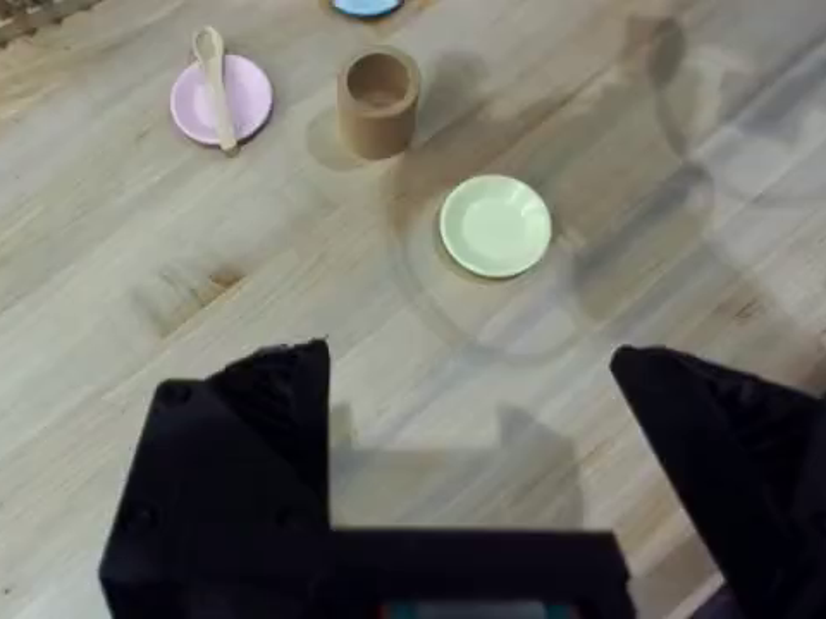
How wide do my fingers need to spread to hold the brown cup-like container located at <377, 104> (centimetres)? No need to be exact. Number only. 6
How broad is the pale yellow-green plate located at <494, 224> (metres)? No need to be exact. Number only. 0.08
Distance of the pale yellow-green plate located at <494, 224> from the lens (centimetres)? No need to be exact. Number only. 46
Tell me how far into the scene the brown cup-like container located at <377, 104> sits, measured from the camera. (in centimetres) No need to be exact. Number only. 47
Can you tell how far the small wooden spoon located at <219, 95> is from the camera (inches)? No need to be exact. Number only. 19
